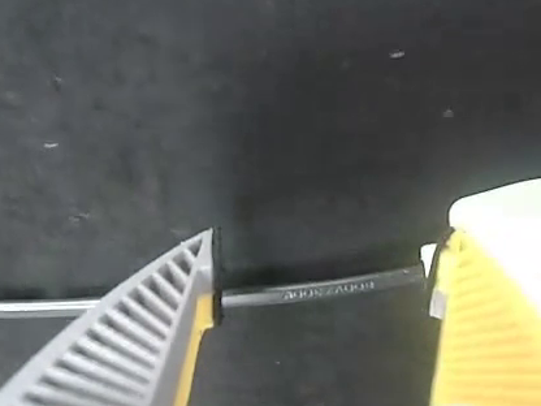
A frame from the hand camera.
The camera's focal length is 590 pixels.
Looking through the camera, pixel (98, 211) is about 0.130 metres away.
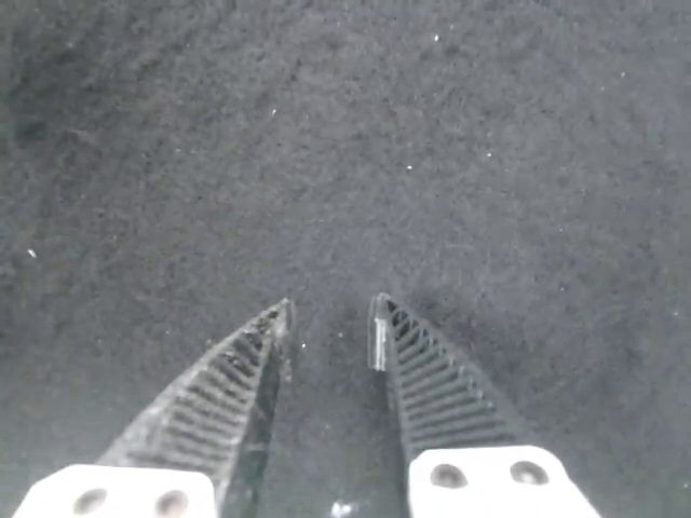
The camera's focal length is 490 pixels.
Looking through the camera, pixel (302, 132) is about 0.146 metres away.
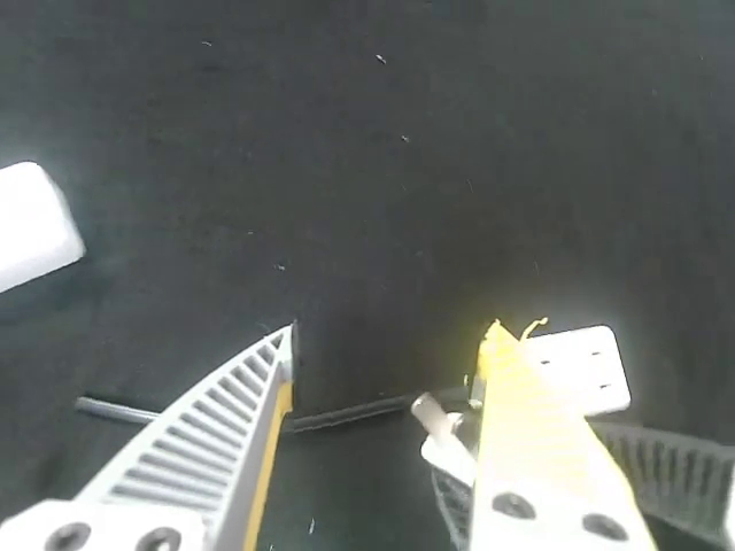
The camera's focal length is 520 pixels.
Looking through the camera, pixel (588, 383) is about 0.186 metres away.
